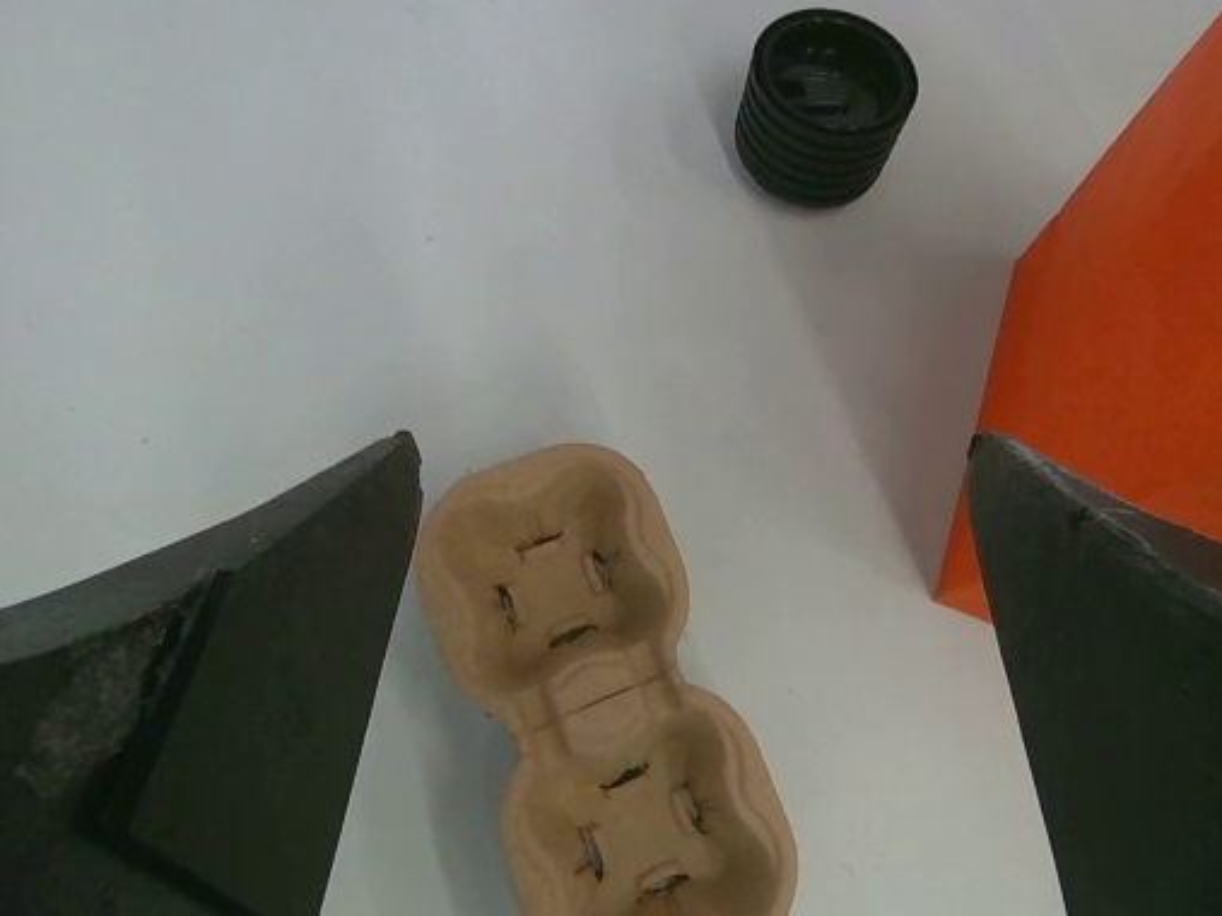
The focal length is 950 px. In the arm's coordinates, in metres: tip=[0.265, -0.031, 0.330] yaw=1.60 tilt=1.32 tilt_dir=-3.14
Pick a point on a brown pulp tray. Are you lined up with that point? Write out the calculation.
Brown pulp tray: pixel (639, 806)
Spot straight below the gripper: (642, 660)
Offset right in the picture: about 0.001 m
Offset up in the picture: about -0.055 m
Picture right, in the arm's axes = (cos(yaw), sin(yaw)) = (cos(1.60), sin(1.60)) = (-0.029, 1.000)
Picture up, in the arm's axes = (-sin(yaw), cos(yaw)) = (-1.000, -0.029)
Move = offset right * picture right + offset up * picture up = 0.001 * (-0.029, 1.000) + (-0.055) * (-1.000, -0.029) = (0.055, 0.003) m
New position = tip + move = (0.265, -0.031) + (0.055, 0.003) = (0.320, -0.028) m
Length of the move = sqrt(0.055^2 + 0.003^2) = 0.055 m
Lined up (within 0.02 m)? 0.055 >= 0.02, so no
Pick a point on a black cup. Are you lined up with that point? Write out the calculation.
Black cup: pixel (827, 97)
Spot straight below the gripper: (642, 660)
Offset right in the picture: about 0.096 m
Offset up in the picture: about 0.293 m
Picture right, in the arm's axes = (cos(yaw), sin(yaw)) = (cos(1.60), sin(1.60)) = (-0.029, 1.000)
Picture up, in the arm's axes = (-sin(yaw), cos(yaw)) = (-1.000, -0.029)
Move = offset right * picture right + offset up * picture up = 0.096 * (-0.029, 1.000) + 0.293 * (-1.000, -0.029) = (-0.296, 0.088) m
New position = tip + move = (0.265, -0.031) + (-0.296, 0.088) = (-0.031, 0.057) m
Length of the move = sqrt((-0.296)^2 + 0.088^2) = 0.309 m
Lined up (within 0.02 m)? 0.309 >= 0.02, so no
